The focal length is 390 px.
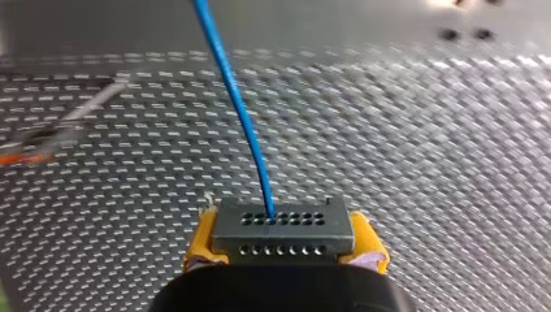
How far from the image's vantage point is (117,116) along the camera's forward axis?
38.8 centimetres

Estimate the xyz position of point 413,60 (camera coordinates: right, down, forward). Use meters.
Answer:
(0.125, -0.097, 0.359)

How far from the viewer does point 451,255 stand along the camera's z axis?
1.523 feet

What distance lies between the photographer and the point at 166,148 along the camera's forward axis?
40.3 cm

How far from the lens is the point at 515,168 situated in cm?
41.0

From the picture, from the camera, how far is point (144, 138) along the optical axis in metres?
0.40

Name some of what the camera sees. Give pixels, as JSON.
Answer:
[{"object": "grey connector", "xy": [282, 228]}, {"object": "blue cable", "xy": [241, 109]}]

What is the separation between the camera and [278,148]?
40.2 cm

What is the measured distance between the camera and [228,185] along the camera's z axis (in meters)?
0.42

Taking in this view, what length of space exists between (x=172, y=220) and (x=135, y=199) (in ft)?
0.15

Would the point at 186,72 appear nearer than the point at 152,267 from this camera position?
Yes

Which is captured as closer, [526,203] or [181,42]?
[181,42]

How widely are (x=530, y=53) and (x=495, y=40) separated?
0.04 metres

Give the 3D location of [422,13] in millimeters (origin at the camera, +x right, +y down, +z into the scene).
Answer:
(127, -133, 341)

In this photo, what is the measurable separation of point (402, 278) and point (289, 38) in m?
0.32

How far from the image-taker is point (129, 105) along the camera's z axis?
1.256 feet

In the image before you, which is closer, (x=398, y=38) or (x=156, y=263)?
(x=398, y=38)

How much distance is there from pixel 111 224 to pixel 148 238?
1.76 inches
